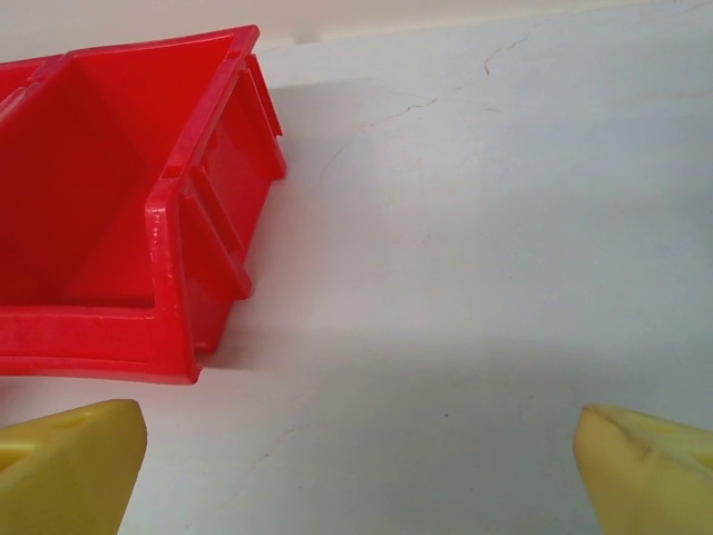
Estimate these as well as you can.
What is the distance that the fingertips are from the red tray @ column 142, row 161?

That's about 273 millimeters.

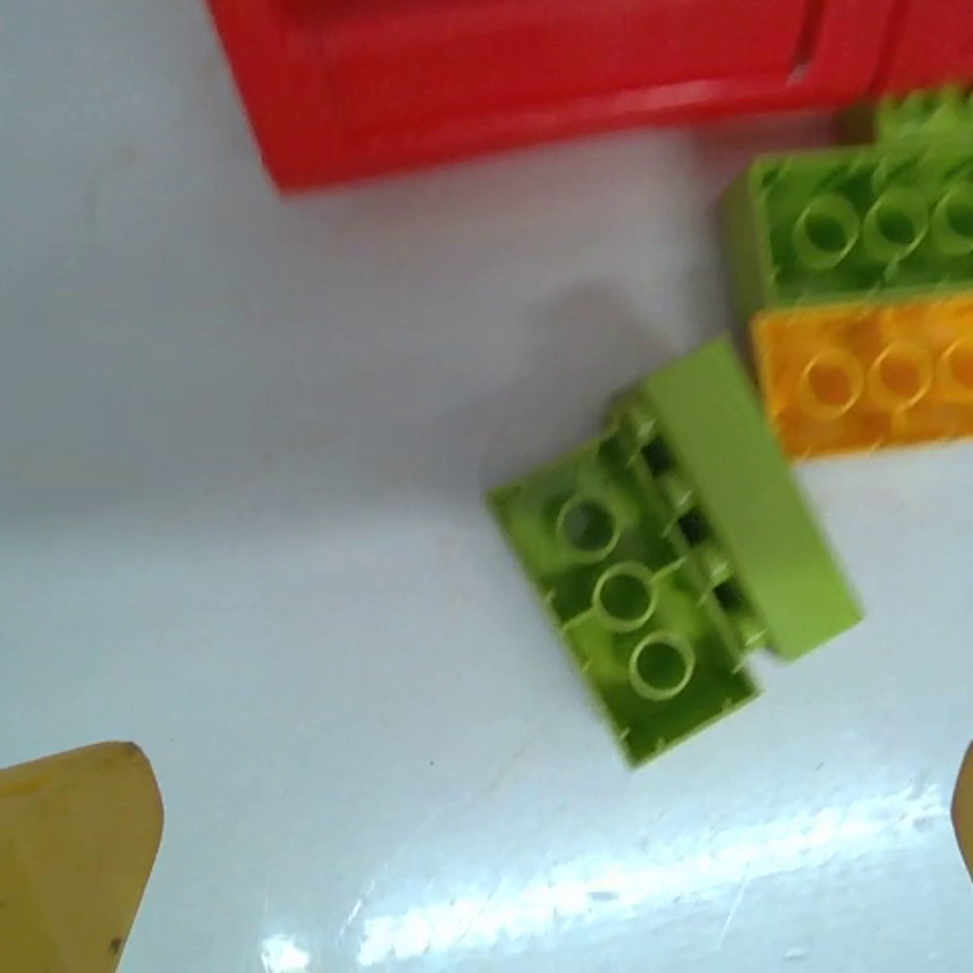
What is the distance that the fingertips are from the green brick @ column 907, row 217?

That's about 143 millimeters.

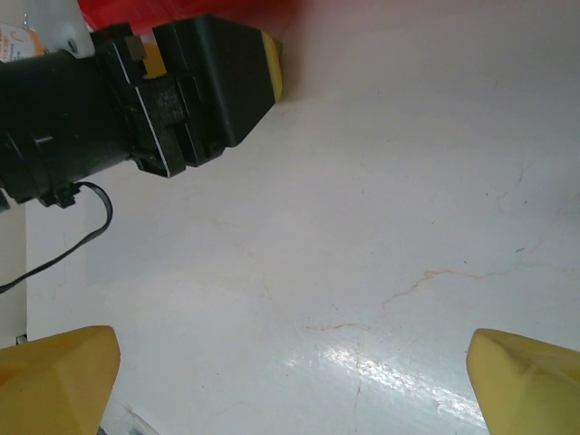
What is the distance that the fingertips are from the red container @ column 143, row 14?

That's about 235 millimeters.

